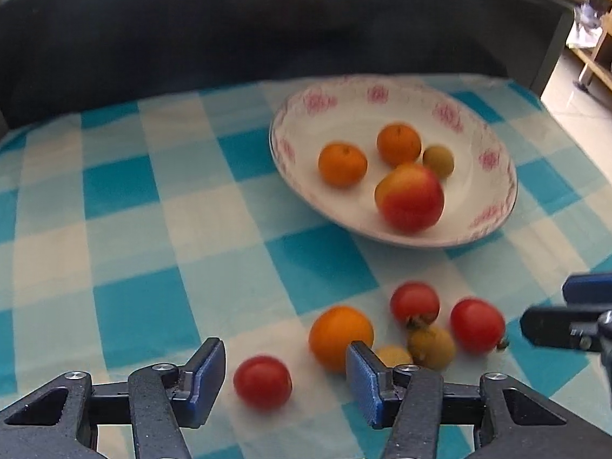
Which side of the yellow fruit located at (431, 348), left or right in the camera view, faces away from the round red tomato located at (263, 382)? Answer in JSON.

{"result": "right"}

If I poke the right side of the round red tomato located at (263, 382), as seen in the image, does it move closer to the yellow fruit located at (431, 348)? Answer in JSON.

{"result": "no"}

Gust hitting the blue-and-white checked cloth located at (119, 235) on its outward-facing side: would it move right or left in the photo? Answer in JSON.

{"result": "right"}

